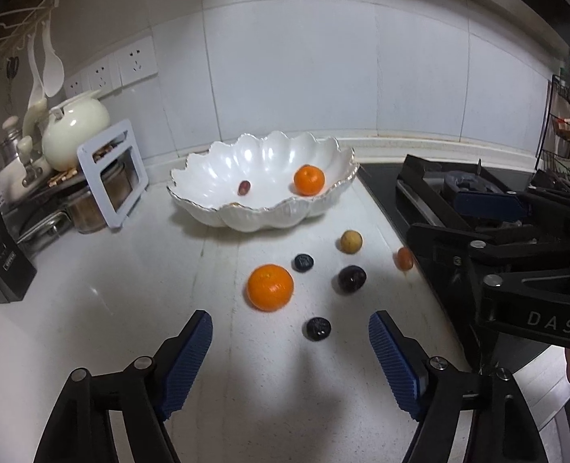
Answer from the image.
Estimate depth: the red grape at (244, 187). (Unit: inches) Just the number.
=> 15.4
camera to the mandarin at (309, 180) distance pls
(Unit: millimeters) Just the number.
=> 360
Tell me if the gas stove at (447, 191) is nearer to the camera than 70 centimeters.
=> yes
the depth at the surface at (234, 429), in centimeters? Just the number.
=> 14.3
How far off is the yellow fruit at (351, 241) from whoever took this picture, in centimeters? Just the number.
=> 27.7
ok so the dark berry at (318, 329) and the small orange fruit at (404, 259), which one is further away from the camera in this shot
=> small orange fruit
